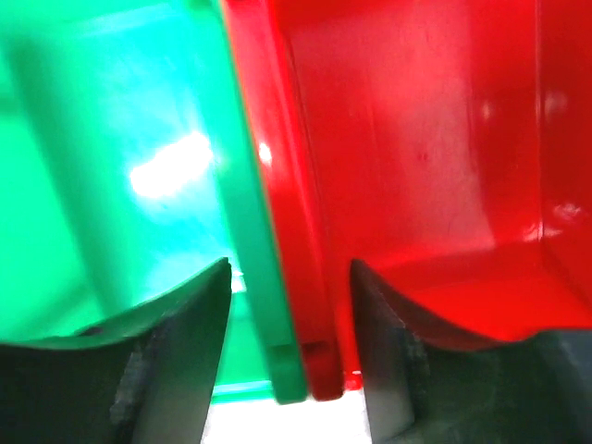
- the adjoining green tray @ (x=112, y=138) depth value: 157 mm
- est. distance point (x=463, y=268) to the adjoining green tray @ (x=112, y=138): 170 mm
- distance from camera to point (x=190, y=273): 176 mm
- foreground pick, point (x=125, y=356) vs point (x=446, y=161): point (x=125, y=356)
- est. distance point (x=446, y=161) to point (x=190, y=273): 129 mm
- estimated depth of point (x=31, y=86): 151 mm
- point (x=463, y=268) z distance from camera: 171 mm
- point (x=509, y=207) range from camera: 162 mm
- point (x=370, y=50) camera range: 145 mm
